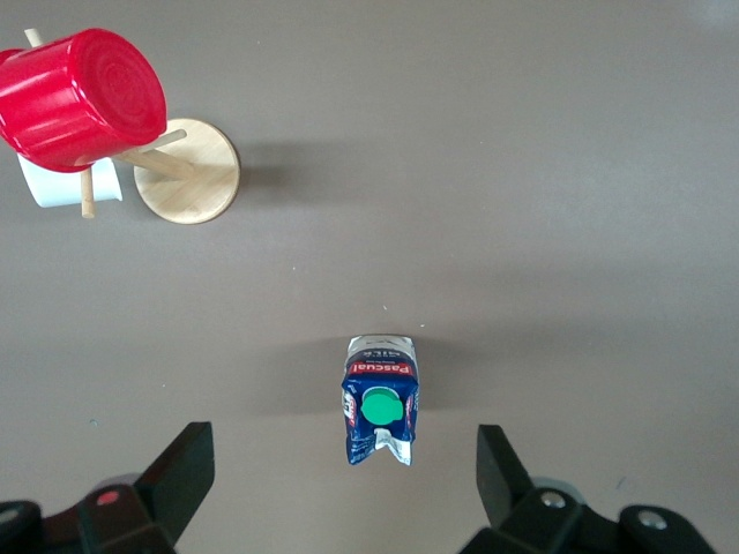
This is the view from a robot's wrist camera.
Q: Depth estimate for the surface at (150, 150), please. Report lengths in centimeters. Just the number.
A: 43.6
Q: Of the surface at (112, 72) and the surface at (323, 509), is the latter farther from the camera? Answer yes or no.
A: yes
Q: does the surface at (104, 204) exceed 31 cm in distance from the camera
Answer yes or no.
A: yes
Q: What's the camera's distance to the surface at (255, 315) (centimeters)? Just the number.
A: 56.8
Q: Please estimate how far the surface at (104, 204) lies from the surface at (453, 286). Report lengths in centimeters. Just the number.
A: 44.8
